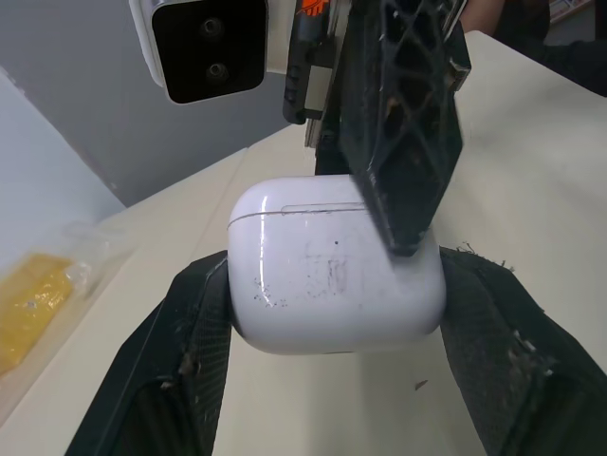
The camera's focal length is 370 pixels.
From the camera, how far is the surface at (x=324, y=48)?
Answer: I'd say 11 cm.
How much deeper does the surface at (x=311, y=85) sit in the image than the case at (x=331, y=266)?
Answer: 4 cm more distance.
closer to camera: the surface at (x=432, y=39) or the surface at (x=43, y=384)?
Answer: Pretty sure it's the surface at (x=432, y=39).
